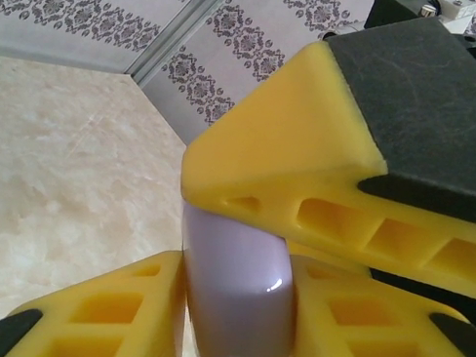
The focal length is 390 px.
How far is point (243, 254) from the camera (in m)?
0.071
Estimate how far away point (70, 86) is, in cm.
54.3
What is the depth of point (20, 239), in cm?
31.3
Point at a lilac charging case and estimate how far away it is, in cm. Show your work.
Pixel: (236, 270)
Edge pixels: (187, 282), (292, 282)
Span in pixels = 292 − 187 = 105 px
Real span ≈ 2.0 cm
Distance from the camera = focal length × real span ÷ span in pixels = 390 × 2.0 ÷ 105 = 7.4 cm
